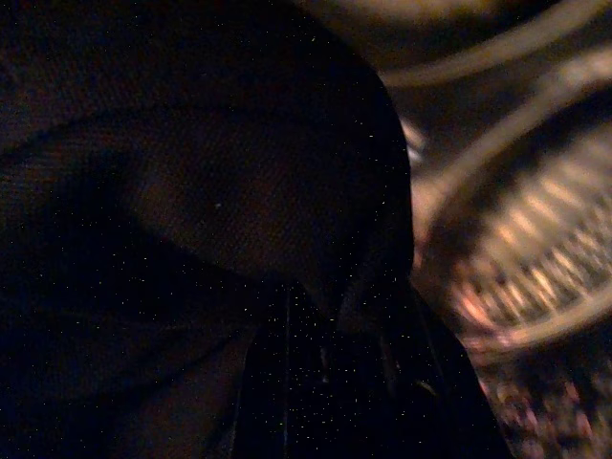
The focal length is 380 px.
depth at the spot at pixel x=143, y=86 (centimetres) ... 8.6
distance from the spot at pixel x=168, y=122 to the spot at pixel x=237, y=223 (centimetres) ... 2.8
the spot at pixel x=161, y=97 camera depth (centimetres) ... 8.6
the spot at pixel x=152, y=127 / the spot at pixel x=127, y=94 distance (centimetres) ... 1.0
the spot at pixel x=127, y=94 distance to camera (centimetres) ... 8.5
the spot at pixel x=237, y=223 depth (from camera) (centimetres) ... 9.2
